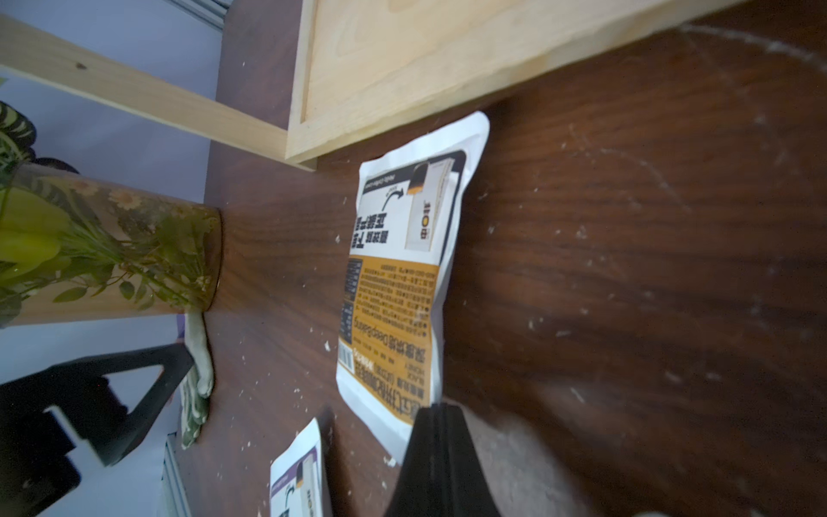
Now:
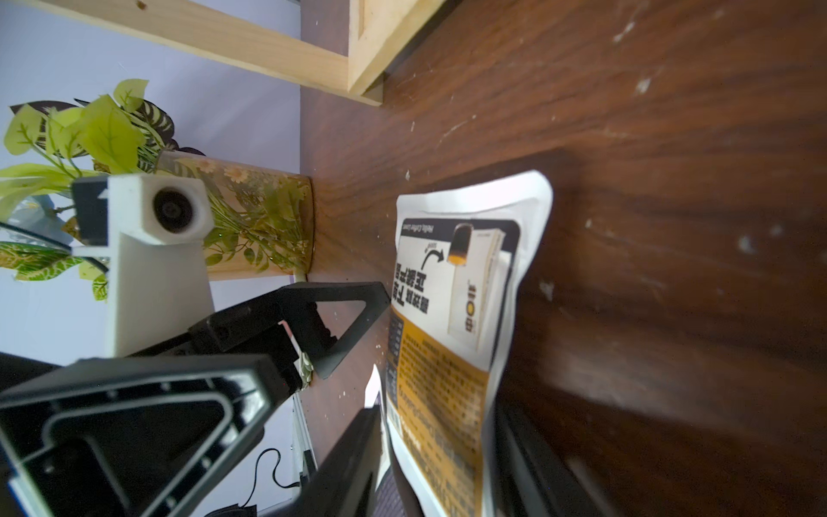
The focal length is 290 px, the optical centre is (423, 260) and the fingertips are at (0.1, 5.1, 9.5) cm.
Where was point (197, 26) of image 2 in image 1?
[139, 92]
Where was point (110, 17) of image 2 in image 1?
[37, 71]
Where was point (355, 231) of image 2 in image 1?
[276, 276]
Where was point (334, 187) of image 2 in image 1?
[253, 228]
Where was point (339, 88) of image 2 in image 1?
[276, 155]
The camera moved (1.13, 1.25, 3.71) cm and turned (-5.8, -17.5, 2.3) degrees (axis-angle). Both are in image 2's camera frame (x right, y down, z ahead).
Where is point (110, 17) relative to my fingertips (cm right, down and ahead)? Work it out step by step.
Match in image 1: (37, 71)
Lens distortion: small
Corrected for the turn = (37, 71) rotated by (5.8, 17.5, -2.3) degrees = (197, 98)
Disparity in x = 197 - 110 = 87 px
Pixels from centre = 197 - 423 = -226 px
Depth = (focal length * move right - pixels from centre * move ahead) / disparity = (290 * 1.13 - (-226) * 3.71) / 87 = (327.7 - (-838.46)) / 87 = 1166.16 / 87 = 13.4 cm
Right of the camera ≈ -14.5 cm
Down from the camera ≈ -10.5 cm
Offset = (right, down, depth) - fingertips = (-14.5, -10.5, 13.4) - (0.1, 5.1, 9.5) = (-14.6, -15.6, 3.9) cm
Between the fingers? no
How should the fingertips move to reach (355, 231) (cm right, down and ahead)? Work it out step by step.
Match in image 1: (276, 276)
Lens distortion: small
Corrected for the turn = (276, 276) rotated by (5.8, 17.5, -2.3) degrees = (375, 250)
Disparity in x = 375 - 355 = 20 px
Pixels from centre = 375 - 423 = -48 px
Depth = (focal length * move right - pixels from centre * move ahead) / disparity = (290 * 1.13 - (-48) * 3.71) / 20 = (327.7 - (-178.08)) / 20 = 505.78 / 20 = 25.3 cm
Right of the camera = (x - centre x) * depth / focal length = (355 - 423) * 25.3 / 290 = -5.9 cm
Down from the camera = (y - centre y) * depth / focal length = (231 - 260) * 25.3 / 290 = -2.5 cm
Offset = (right, down, depth) - fingertips = (-5.9, -2.5, 25.3) - (0.1, 5.1, 9.5) = (-6.0, -7.6, 15.8) cm
Between the fingers? no
